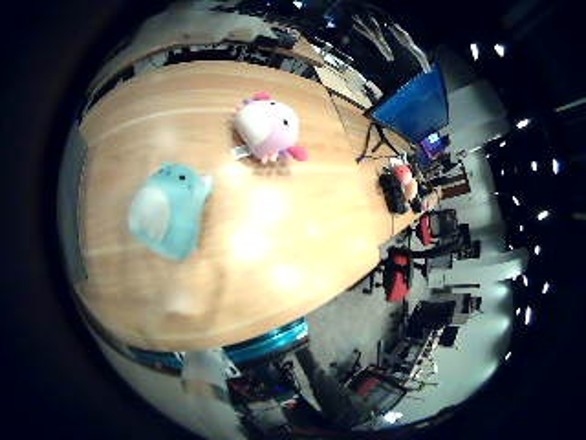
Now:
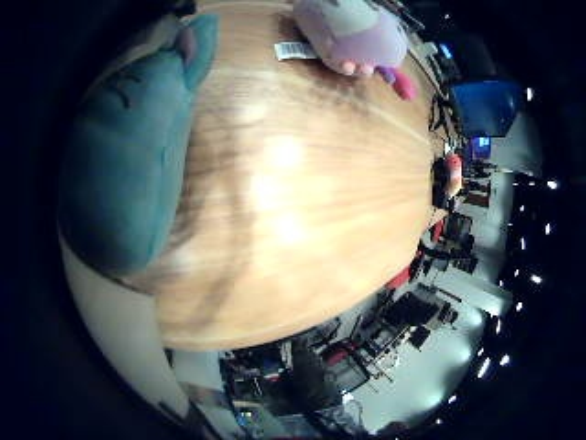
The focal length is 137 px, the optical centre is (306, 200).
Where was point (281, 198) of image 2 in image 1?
[248, 227]
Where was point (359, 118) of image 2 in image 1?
[286, 177]
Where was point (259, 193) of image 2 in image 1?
[237, 225]
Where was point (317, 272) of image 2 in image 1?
[279, 270]
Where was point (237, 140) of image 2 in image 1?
[224, 202]
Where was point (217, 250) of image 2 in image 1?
[219, 256]
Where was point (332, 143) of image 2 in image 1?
[271, 196]
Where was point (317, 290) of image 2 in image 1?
[283, 284]
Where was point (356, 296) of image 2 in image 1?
[323, 294]
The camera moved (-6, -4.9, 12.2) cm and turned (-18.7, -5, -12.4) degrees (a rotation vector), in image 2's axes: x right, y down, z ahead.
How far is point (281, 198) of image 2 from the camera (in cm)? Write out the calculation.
Same point in image 1: (248, 227)
Lens distortion: small
Corrected for the turn = (248, 227) rotated by (18.7, 5, 12.4) degrees = (262, 171)
Disparity in y = 171 − 198 = -27 px
Pixels from centre = 171 − 200 = -29 px
Depth = (focal length × move down − pixels from centre × move ahead) ÷ disparity = (137 × (-4.9) − (-29) × 12.2) ÷ (-27) = (-671.3 − (-353.8)) ÷ (-27) = -317.5 ÷ (-27) = 11.8 cm
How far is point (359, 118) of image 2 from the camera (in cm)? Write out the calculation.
Same point in image 1: (286, 177)
Lens distortion: too large to triangulate
Estimated depth ≈ 14.1 cm
